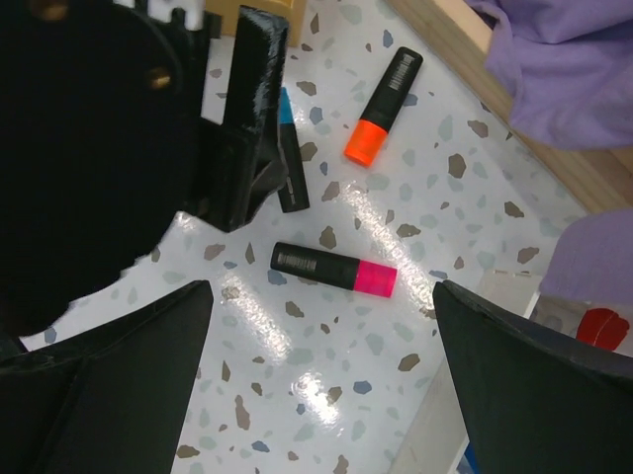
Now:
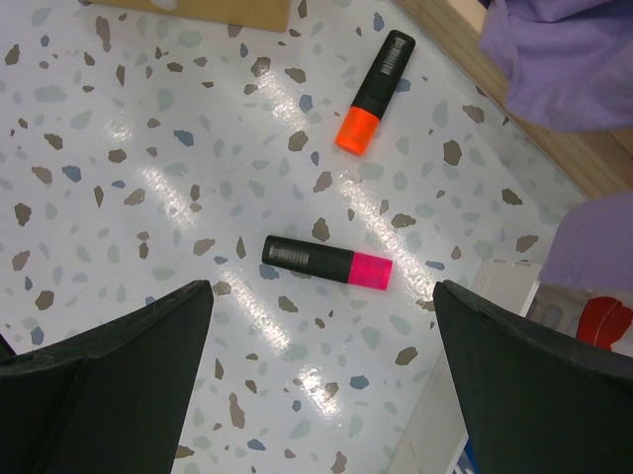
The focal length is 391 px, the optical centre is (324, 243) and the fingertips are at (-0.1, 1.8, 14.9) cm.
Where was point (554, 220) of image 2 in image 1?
[555, 233]
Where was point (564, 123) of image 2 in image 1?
[565, 142]
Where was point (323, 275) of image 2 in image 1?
[329, 282]
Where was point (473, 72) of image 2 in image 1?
[478, 89]
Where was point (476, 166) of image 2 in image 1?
[479, 179]
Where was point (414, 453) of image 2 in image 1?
[415, 457]
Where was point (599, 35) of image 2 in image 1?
[601, 57]
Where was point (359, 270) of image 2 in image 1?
[364, 277]
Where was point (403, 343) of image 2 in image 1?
[405, 349]
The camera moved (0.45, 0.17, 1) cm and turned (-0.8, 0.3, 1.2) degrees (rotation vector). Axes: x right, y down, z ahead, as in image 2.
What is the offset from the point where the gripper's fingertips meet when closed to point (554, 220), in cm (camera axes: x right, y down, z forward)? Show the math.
Same point in image 1: (555, 233)
Lens distortion: small
Corrected for the turn = (555, 233) rotated by (0.8, -0.3, -1.2) degrees = (552, 223)
Disparity in y = 223 − 220 = 3 px, too small to triangulate
Estimated depth ≈ 32.4 cm
Right of the camera ≈ 19.3 cm
Down from the camera ≈ -1.9 cm
From the fingertips = (right, down, depth) − fingertips = (19.3, -1.9, 32.4) − (-0.1, 1.8, 14.9) = (19.4, -3.7, 17.5) cm
Would the fingertips close on that exact spot? no
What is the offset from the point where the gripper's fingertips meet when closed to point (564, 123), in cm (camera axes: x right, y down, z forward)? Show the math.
Same point in image 1: (565, 142)
Lens distortion: small
Corrected for the turn = (565, 142) rotated by (0.8, -0.3, -1.2) degrees = (561, 131)
Disparity in y = 131 − 123 = 8 px, too small to triangulate
Estimated depth ≈ 24.0 cm
Right of the camera ≈ 15.0 cm
Down from the camera ≈ -7.4 cm
From the fingertips = (right, down, depth) − fingertips = (15.0, -7.4, 24.0) − (-0.1, 1.8, 14.9) = (15.1, -9.2, 9.1) cm
Would the fingertips close on that exact spot? no
